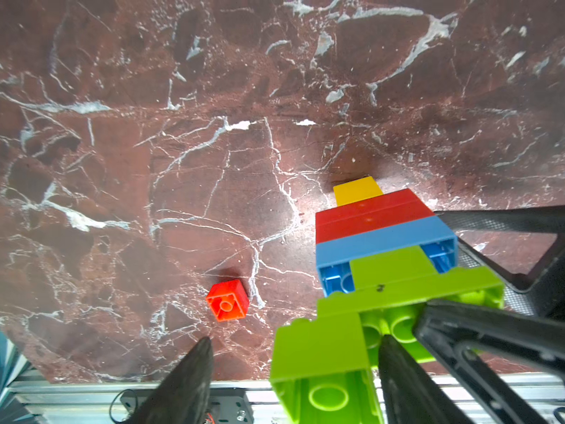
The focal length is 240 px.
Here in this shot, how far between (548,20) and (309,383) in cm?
23.5

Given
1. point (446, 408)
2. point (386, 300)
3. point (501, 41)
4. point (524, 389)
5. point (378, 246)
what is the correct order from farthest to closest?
point (524, 389)
point (501, 41)
point (378, 246)
point (386, 300)
point (446, 408)

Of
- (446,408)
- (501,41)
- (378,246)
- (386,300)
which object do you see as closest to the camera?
(446,408)

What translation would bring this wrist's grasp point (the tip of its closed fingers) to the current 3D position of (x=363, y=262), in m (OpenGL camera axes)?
(0.031, 0.029, -0.010)

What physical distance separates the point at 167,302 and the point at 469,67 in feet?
1.159

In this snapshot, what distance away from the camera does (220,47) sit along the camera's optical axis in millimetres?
173

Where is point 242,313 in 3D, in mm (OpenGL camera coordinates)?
(-40, -97, -246)

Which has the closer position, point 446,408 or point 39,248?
point 446,408

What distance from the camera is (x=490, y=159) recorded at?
0.571ft

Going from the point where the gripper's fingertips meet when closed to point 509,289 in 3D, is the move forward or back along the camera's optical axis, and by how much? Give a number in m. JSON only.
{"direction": "forward", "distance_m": 0.034}

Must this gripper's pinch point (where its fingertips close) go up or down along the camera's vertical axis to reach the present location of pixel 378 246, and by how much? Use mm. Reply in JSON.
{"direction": "up", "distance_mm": 35}

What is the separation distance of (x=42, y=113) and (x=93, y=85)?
0.195 feet

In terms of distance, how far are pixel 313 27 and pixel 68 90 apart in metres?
0.201

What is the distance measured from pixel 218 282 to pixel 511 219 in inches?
9.86

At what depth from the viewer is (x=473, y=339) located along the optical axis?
7.2 centimetres

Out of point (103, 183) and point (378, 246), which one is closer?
point (378, 246)

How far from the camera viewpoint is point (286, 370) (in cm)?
7.8

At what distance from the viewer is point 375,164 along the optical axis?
0.189 metres

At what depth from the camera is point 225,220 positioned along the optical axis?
232mm

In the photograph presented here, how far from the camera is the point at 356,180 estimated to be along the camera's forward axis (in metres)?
0.196

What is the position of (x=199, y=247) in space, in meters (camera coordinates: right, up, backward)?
(-0.084, -0.035, -0.250)

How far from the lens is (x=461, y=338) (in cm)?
7.4

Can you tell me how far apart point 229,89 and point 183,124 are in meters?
0.048

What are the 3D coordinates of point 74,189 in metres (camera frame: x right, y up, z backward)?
(-0.201, 0.020, -0.243)

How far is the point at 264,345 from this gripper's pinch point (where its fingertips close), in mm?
229

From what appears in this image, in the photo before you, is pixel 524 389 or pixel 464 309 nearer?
pixel 464 309

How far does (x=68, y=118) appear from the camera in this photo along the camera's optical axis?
214 mm
